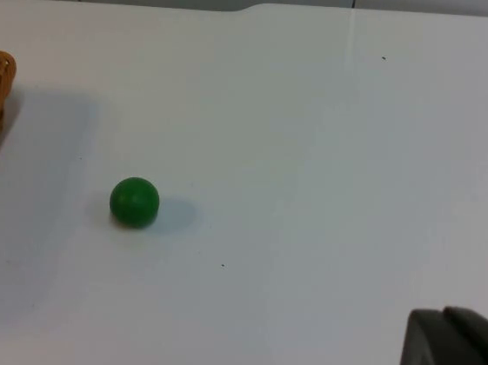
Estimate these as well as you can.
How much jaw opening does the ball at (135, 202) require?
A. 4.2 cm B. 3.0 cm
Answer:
A.
